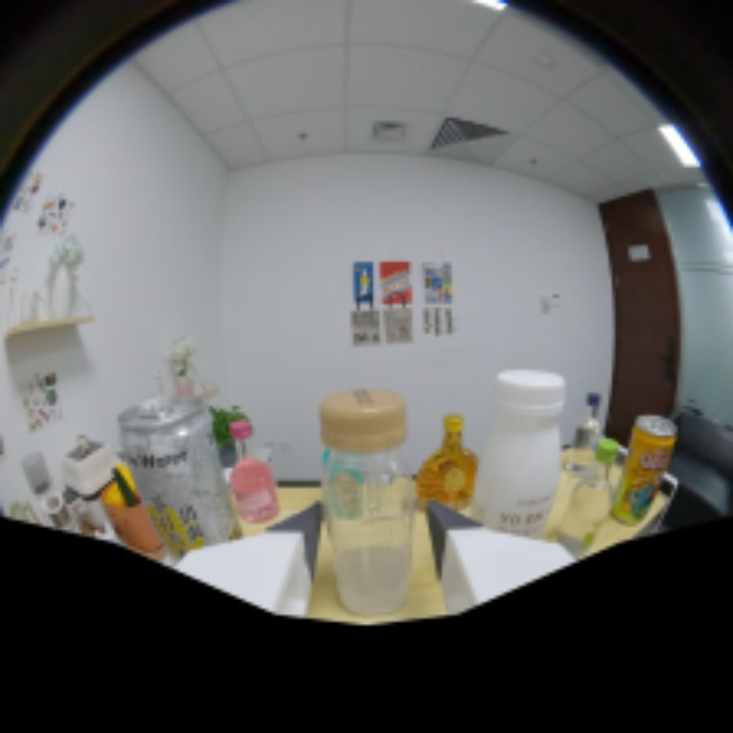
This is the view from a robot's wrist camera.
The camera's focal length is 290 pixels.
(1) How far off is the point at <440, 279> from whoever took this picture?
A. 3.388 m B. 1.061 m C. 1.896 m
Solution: C. 1.896 m
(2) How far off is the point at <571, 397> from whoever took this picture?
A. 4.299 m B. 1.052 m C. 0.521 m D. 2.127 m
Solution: D. 2.127 m
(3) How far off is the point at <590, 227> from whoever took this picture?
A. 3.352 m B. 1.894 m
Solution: B. 1.894 m
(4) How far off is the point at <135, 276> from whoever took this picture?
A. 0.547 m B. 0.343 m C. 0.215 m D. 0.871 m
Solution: D. 0.871 m
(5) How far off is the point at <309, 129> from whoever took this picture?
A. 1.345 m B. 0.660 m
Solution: A. 1.345 m
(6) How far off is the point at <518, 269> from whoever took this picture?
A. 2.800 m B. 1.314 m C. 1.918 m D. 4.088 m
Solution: C. 1.918 m
